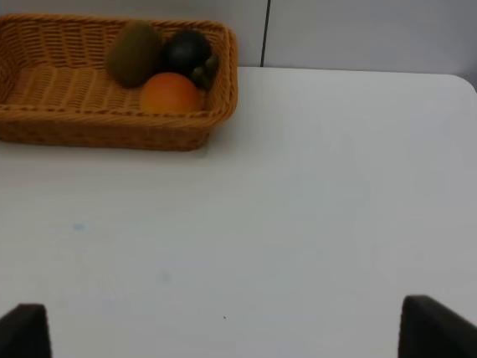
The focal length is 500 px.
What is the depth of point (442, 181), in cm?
57.9
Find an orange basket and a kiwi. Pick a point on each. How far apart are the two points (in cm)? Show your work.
Orange basket: at (31, 80), depth ≈ 70.2 cm
Kiwi: at (134, 56), depth ≈ 65.4 cm
Gap in the image plane ≈ 15.0 cm
Depth gap = 70.2 - 65.4 = 4.8 cm
Distance = sqrt(gap in the image plane^2 + depth gap^2) = sqrt(15.0^2 + 4.8^2) = 15.7 cm
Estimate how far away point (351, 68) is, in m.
0.74
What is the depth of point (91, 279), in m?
0.48
